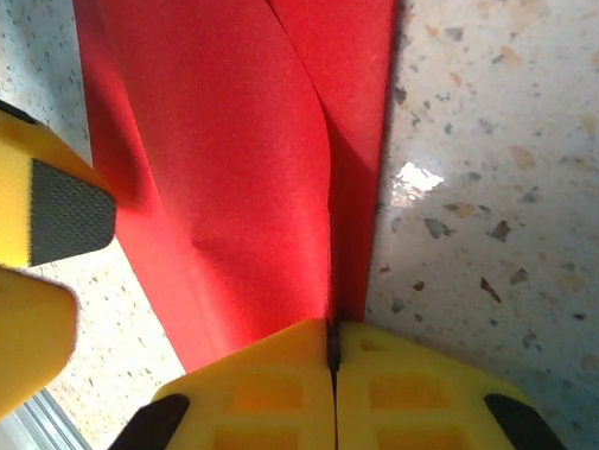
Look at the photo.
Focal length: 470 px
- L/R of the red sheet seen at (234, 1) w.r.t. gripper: Left.
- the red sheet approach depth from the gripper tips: 0.015 meters.
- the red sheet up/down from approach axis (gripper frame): 0.063 meters up.
